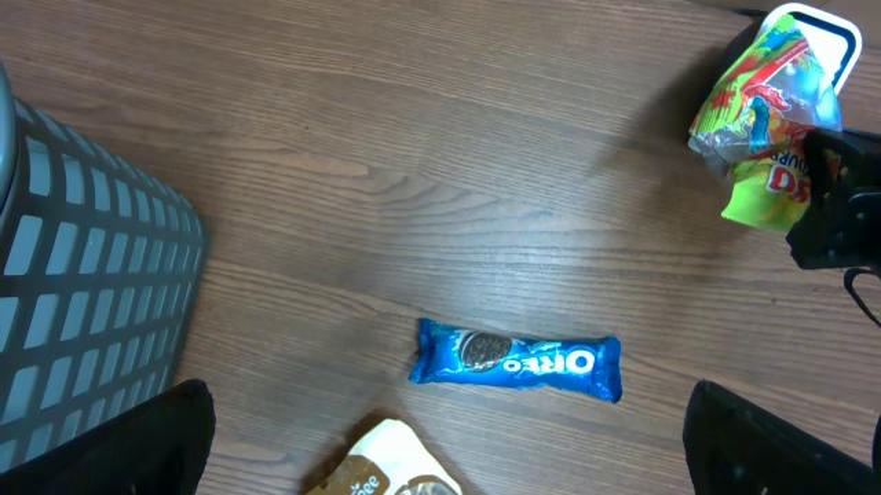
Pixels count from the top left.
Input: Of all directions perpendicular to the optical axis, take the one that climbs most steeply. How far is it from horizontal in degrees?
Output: 5°.
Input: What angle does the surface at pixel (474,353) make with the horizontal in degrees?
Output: 18°.
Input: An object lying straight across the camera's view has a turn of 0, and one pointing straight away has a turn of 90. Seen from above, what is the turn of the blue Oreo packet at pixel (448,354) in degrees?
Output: 6°.
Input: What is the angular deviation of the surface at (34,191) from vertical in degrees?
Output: 8°.
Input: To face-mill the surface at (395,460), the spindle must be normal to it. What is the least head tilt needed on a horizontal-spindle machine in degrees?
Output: 75°.
